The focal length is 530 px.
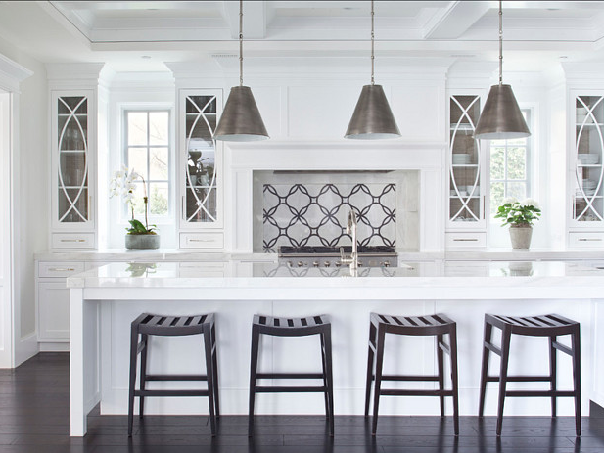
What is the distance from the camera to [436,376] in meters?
3.11

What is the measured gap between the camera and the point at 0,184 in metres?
4.27

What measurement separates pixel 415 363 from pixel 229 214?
2341mm

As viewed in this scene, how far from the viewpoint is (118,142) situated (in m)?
5.44

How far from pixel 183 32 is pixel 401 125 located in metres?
2.05

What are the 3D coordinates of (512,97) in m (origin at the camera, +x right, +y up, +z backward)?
(1.12, 0.68, -2.79)

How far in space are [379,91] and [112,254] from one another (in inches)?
116

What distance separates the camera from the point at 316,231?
5270 millimetres

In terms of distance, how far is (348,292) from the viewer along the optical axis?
9.06 ft

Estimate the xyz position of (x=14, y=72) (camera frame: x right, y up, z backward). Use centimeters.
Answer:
(-227, 121, -416)

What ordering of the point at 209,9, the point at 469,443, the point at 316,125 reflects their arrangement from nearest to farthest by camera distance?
1. the point at 469,443
2. the point at 209,9
3. the point at 316,125

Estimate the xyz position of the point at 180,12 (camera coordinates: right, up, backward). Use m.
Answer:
(-0.96, 1.70, -4.17)

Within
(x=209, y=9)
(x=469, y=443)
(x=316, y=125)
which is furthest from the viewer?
(x=316, y=125)

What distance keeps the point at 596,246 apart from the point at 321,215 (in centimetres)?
261

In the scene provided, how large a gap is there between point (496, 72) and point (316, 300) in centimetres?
332

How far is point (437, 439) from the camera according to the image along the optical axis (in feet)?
9.28

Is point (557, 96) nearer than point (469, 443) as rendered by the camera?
No

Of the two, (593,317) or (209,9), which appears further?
(209,9)

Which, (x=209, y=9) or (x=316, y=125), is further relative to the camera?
(x=316, y=125)

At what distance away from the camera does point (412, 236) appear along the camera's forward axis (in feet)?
16.8

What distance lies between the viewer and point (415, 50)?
437 cm

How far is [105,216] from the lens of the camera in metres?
5.17

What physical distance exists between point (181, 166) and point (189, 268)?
6.47 ft
